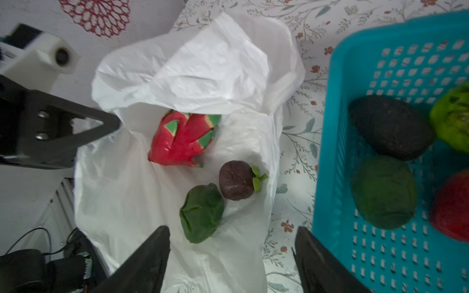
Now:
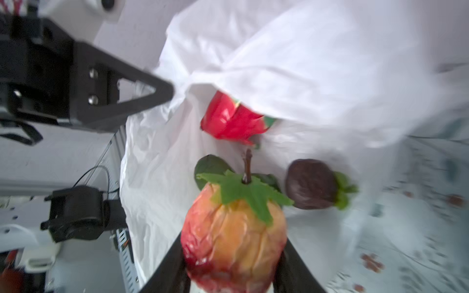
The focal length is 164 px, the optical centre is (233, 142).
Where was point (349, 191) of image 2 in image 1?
[263, 178]
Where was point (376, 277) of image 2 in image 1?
[291, 235]
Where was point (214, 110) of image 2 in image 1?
[157, 142]
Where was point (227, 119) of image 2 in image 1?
[169, 147]
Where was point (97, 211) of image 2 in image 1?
[40, 274]
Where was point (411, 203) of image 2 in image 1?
[300, 177]
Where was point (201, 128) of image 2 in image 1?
[149, 159]
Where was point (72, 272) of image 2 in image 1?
out of view
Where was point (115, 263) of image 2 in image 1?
out of view
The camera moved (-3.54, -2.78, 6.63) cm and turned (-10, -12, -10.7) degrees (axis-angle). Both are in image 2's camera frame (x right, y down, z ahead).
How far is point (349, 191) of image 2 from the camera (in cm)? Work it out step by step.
Match in image 1: (263, 178)
Lens distortion: small
Corrected for the turn = (263, 178) rotated by (10, 12, 10.7) degrees = (294, 158)
Shift in x = 294 - 349 = -55 px
Pixels from centre = 294 - 233 = 61 px
Depth = (focal length * move right - pixels from centre * move ahead) / shift = (164 * (-3.54) - 61 * 6.63) / (-55) = (-580.56 - 404.43) / (-55) = -984.99 / (-55) = 17.9 cm
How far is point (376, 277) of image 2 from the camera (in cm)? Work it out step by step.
Match in image 1: (291, 235)
Lens distortion: small, but non-square pixels can throw off triangulation
Estimated depth ~ 16.9 cm
